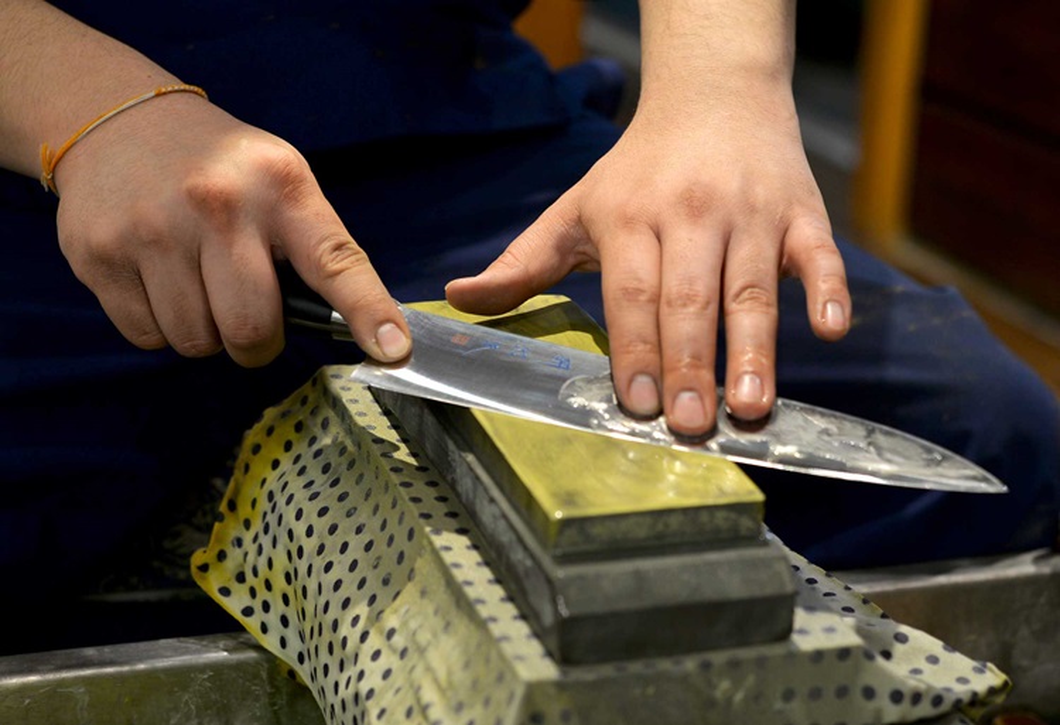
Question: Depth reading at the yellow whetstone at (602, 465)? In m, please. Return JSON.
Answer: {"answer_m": 0.709}

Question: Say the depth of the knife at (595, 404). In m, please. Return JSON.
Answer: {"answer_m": 0.751}

